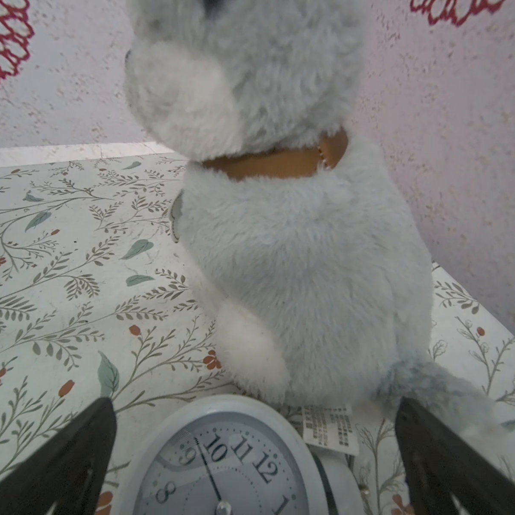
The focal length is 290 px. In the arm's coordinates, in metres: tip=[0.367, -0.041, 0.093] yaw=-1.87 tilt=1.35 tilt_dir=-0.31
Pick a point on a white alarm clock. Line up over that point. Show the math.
White alarm clock: pixel (226, 459)
Where the gripper would land: (255, 467)
Gap right in the picture ≈ -0.012 m
Gap up in the picture ≈ 0.002 m
Picture right, in the arm's axes = (cos(yaw), sin(yaw)) = (cos(-1.87), sin(-1.87)) = (-0.295, -0.956)
Picture up, in the arm's axes = (-sin(yaw), cos(yaw)) = (0.956, -0.295)
Move = gap right × picture right + gap up × picture up = -0.012 × (-0.295, -0.956) + 0.002 × (0.956, -0.295) = (0.005, 0.011) m
Goal = tip + move = (0.367, -0.041) + (0.005, 0.011) = (0.372, -0.030) m
Distance to move = √(0.005² + 0.011²) = 0.012 m
Lined up before the move (within 0.02 m)? 0.012 < 0.02, so yes
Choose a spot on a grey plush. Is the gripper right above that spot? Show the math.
Grey plush: pixel (293, 267)
Where the gripper would land: (255, 467)
Gap right in the picture ≈ 0.015 m
Gap up in the picture ≈ 0.054 m
Picture right, in the arm's axes = (cos(yaw), sin(yaw)) = (cos(-1.87), sin(-1.87)) = (-0.295, -0.956)
Picture up, in the arm's axes = (-sin(yaw), cos(yaw)) = (0.956, -0.295)
Move = gap right × picture right + gap up × picture up = 0.015 × (-0.295, -0.956) + 0.054 × (0.956, -0.295) = (0.047, -0.030) m
Goal = tip + move = (0.367, -0.041) + (0.047, -0.030) = (0.414, -0.071) m
Distance to move = √(0.047² + (-0.030)²) = 0.056 m
Lined up (within 0.02 m)? 0.056 ≥ 0.02, so no
